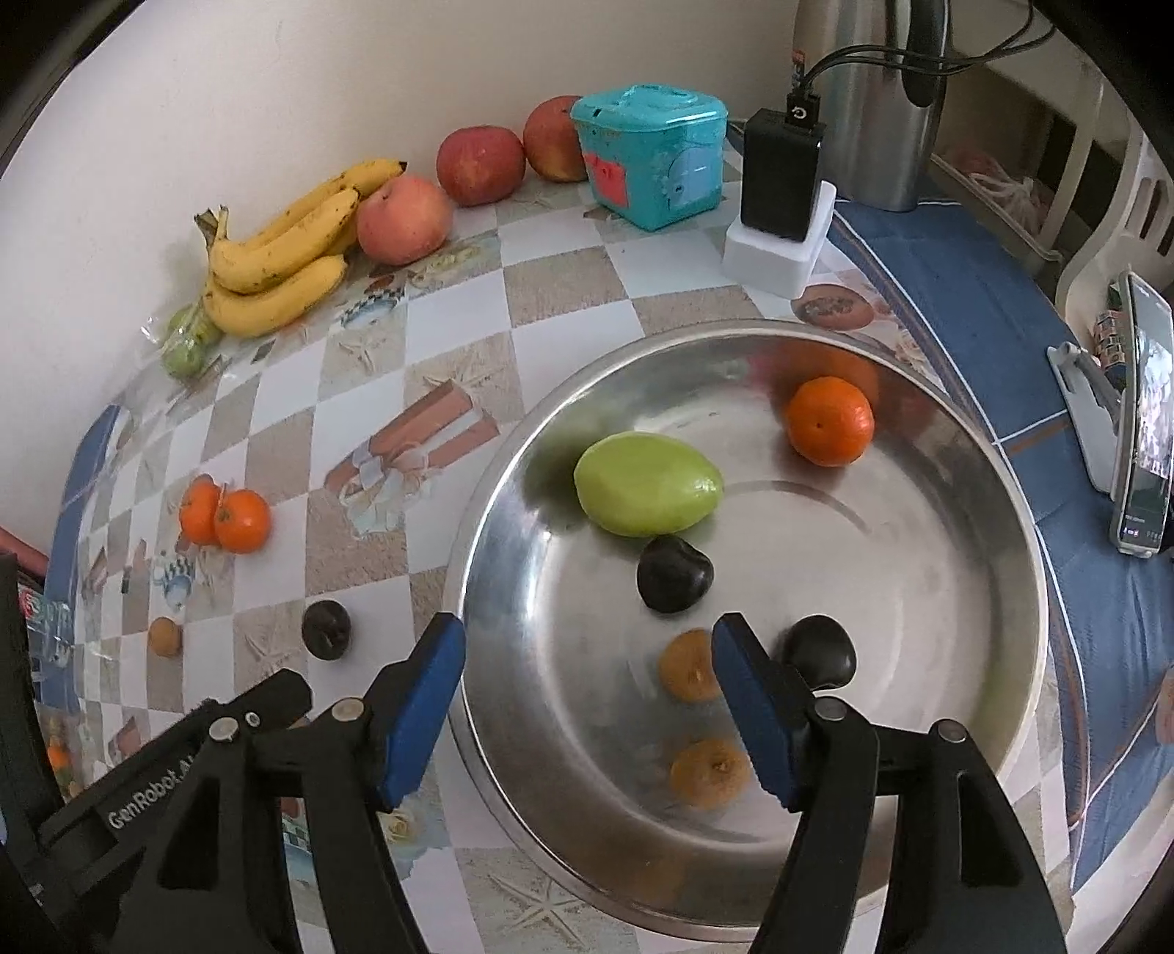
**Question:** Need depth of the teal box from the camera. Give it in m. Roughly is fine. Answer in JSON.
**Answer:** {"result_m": 0.20}

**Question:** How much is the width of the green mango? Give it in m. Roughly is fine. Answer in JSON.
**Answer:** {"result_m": 0.04}

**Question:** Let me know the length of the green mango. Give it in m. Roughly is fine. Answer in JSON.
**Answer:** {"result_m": 0.05}

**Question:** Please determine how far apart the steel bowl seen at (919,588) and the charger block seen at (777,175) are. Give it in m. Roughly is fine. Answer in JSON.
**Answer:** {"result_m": 0.20}

